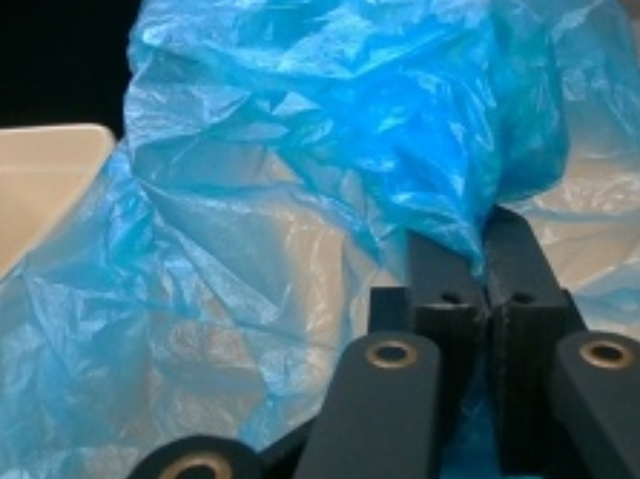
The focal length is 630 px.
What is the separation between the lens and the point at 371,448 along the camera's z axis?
0.193ft

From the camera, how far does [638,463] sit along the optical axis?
5.3 centimetres

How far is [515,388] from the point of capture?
79 millimetres

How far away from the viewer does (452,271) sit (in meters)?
0.089

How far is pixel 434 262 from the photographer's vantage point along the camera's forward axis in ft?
0.299

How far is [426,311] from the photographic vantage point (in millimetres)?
80

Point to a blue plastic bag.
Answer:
[374,199]

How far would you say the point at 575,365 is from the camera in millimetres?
68

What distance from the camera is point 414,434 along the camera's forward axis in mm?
60
